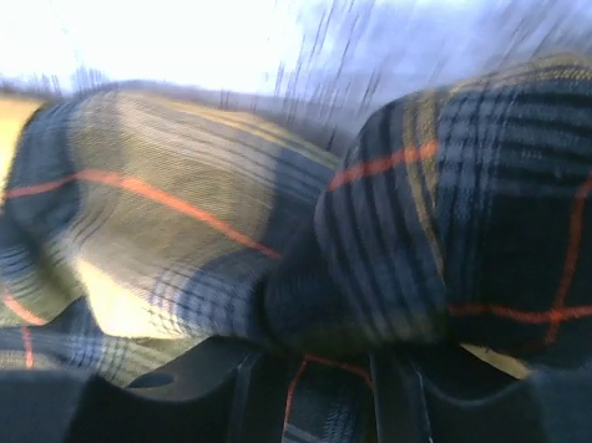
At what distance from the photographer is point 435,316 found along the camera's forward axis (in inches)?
3.90

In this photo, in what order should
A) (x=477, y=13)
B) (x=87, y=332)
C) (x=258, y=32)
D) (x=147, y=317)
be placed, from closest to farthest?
1. (x=477, y=13)
2. (x=258, y=32)
3. (x=147, y=317)
4. (x=87, y=332)

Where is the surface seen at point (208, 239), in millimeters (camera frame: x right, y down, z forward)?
(-22, 5, 127)

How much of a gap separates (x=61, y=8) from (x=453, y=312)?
0.116 meters

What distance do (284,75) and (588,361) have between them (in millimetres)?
88

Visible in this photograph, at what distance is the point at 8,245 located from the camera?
0.165 meters

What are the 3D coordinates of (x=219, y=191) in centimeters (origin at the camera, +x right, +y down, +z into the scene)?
(-1.9, -0.8, 12.8)

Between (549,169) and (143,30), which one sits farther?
(143,30)

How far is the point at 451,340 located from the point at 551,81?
0.054m

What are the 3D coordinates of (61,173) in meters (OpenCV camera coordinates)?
(-0.067, -0.014, 0.147)

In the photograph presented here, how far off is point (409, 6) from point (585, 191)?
0.048m

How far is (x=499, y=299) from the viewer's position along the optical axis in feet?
0.315

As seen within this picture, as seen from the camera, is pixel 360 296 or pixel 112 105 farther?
pixel 112 105

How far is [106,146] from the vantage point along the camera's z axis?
138 mm

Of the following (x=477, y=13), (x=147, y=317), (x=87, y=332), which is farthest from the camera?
(x=87, y=332)

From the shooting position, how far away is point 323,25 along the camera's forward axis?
0.326 feet

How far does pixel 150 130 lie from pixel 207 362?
7.3 cm

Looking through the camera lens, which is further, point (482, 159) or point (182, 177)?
point (182, 177)

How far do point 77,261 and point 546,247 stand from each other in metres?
0.125

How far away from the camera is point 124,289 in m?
0.130

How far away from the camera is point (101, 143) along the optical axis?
0.455 ft

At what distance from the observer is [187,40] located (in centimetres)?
11.5

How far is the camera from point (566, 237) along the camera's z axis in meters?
0.091
